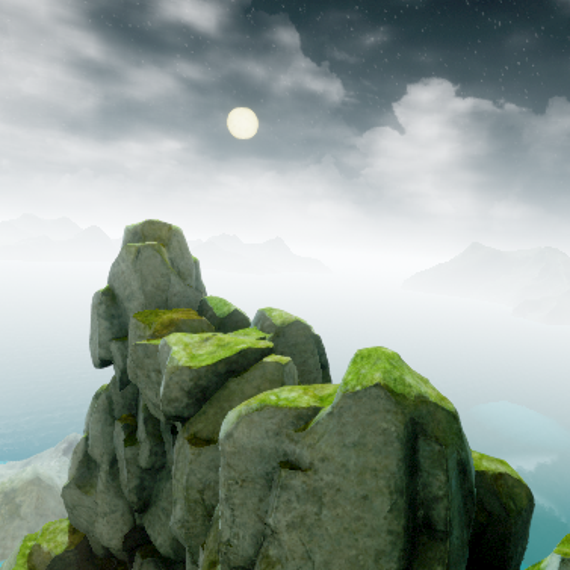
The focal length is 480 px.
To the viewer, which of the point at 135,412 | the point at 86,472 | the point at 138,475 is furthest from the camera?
the point at 86,472

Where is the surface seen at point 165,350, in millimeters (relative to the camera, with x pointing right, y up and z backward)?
(-3446, -1984, -15171)

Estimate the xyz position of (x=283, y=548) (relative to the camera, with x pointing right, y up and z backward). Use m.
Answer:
(0.03, -5.02, -9.16)

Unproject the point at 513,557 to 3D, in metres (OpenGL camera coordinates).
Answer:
(5.78, -6.87, -11.27)

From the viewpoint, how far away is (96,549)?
75.0 feet

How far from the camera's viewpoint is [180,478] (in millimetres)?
13528

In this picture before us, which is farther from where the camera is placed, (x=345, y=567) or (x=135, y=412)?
(x=135, y=412)

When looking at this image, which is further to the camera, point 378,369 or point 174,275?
point 174,275

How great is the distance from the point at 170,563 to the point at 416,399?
16.1 meters

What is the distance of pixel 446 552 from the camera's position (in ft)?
28.6

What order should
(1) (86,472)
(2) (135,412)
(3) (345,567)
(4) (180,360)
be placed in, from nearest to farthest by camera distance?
(3) (345,567), (4) (180,360), (2) (135,412), (1) (86,472)

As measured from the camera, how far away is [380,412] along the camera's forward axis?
883cm

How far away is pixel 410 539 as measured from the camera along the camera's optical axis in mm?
8647

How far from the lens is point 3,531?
50.4 metres

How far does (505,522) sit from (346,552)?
205 inches

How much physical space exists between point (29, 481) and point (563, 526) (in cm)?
7184

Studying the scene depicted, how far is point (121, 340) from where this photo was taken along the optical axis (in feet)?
66.2

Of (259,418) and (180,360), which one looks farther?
(180,360)

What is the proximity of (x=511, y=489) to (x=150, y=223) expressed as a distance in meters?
16.8

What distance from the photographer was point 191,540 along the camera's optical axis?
42.4 ft

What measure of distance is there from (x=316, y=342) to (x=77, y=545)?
14431 mm

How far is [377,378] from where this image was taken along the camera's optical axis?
355 inches

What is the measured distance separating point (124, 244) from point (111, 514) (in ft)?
36.7
